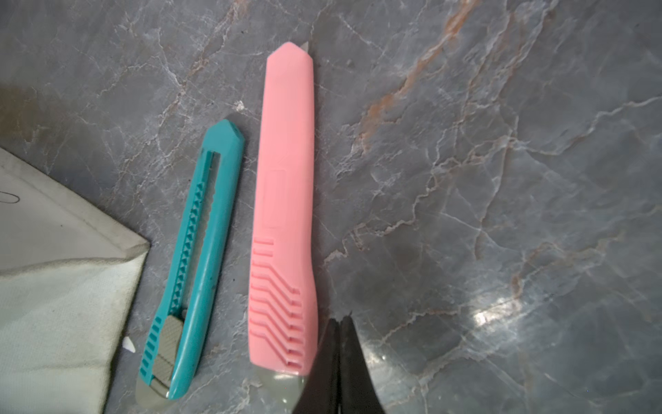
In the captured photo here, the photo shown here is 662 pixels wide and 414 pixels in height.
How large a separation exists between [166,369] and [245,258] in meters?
0.070

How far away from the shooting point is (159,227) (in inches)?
5.78

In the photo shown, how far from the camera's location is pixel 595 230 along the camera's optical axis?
0.278 ft

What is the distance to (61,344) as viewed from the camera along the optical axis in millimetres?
133

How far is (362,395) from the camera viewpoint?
6.2 cm

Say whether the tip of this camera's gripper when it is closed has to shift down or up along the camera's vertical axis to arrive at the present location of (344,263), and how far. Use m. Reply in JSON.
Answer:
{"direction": "up", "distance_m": 0.023}

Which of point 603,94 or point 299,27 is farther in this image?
point 299,27

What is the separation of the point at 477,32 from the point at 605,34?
4.2 cm

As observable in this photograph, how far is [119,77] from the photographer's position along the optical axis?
15.6 cm

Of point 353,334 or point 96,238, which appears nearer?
point 353,334

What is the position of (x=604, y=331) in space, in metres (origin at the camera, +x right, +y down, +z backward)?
(0.098, 0.044, -0.084)

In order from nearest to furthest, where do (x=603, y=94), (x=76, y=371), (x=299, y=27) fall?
(x=603, y=94)
(x=299, y=27)
(x=76, y=371)

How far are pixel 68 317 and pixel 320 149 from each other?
6.70 inches

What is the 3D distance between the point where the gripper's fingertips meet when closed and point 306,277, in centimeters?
2.5

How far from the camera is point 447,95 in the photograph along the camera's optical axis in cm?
9.9

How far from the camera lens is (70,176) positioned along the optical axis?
0.172 meters

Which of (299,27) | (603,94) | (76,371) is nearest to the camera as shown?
(603,94)

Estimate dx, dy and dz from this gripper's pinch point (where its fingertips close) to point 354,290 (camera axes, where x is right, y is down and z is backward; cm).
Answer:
(0.9, -1.1, -1.5)

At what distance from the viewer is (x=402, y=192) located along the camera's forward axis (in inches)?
4.09

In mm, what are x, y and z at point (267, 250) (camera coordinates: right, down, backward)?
(-31, 21, -106)

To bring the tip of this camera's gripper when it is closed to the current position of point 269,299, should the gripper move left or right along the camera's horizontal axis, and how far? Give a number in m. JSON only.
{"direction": "left", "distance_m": 0.030}

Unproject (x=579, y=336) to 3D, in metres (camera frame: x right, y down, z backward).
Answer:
(0.091, 0.047, -0.086)

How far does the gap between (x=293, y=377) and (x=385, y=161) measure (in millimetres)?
100

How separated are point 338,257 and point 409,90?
78 millimetres

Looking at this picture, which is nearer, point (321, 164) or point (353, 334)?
point (353, 334)

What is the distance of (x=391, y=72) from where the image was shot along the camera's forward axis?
105 millimetres
